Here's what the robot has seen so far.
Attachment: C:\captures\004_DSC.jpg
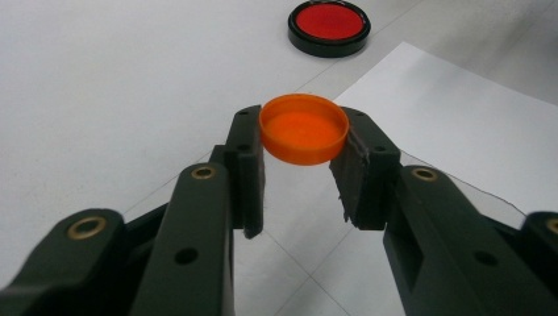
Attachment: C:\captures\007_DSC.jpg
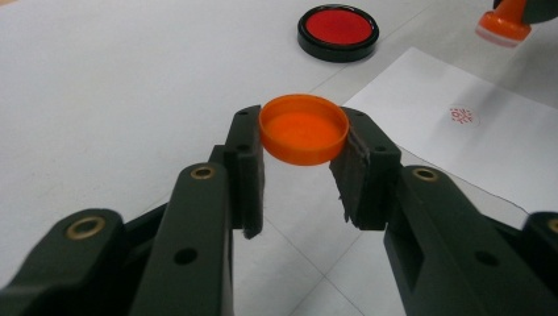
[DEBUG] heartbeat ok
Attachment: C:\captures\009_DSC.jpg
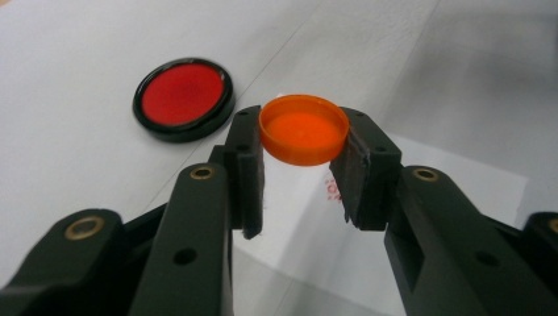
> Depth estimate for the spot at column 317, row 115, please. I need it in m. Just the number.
0.084
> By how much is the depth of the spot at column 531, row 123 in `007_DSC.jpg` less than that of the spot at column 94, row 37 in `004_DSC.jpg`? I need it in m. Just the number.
0.048
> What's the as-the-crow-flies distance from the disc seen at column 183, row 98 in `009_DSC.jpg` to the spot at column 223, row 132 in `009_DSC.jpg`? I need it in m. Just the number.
0.036
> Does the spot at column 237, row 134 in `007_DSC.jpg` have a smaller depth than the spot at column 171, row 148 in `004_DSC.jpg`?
Yes.
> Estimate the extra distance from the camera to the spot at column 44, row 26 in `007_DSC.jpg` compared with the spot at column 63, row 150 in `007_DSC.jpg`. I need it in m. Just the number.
0.080
